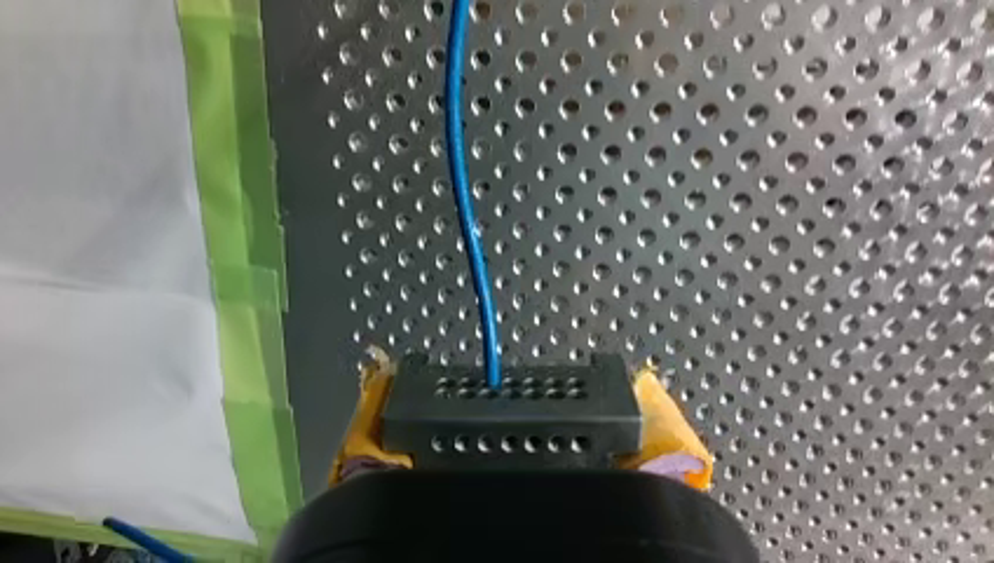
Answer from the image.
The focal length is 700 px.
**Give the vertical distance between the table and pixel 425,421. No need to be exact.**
232 millimeters

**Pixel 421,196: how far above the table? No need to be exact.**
0 millimeters

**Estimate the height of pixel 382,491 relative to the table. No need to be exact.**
262 millimeters

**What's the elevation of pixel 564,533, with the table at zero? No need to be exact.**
265 millimeters

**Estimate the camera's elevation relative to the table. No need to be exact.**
319 millimeters

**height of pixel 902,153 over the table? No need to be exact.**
0 millimeters

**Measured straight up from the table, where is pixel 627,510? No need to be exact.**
261 millimeters

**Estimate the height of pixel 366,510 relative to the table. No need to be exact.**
265 millimeters

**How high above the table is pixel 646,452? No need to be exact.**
228 millimeters

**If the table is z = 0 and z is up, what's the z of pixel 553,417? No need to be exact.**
230 millimeters

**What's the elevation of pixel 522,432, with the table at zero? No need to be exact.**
231 millimeters

